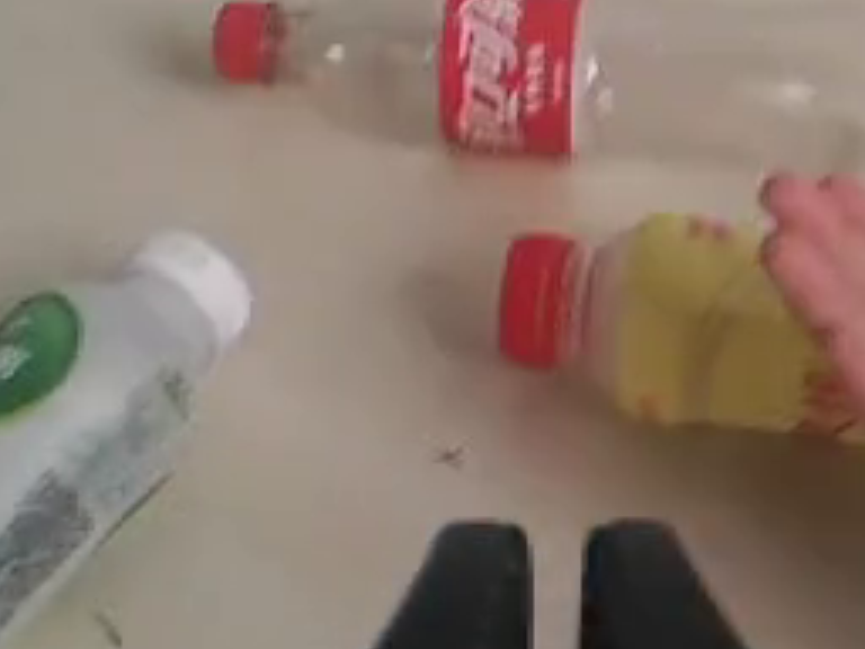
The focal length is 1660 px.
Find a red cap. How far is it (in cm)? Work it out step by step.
Pixel: (542, 261)
Endpoints: (529, 366), (545, 235)
Size in the image = √((545 - 529)² + (366 - 235)²) = 132 px
Physical size ≈ 3.9 cm
Depth = focal length × physical size / size in the image = 1660 × 3.9 / 132 = 49.0 cm
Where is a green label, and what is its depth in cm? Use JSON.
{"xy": [32, 346], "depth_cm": 44.2}
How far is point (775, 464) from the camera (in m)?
0.49
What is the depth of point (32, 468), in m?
0.42
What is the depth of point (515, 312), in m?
0.49
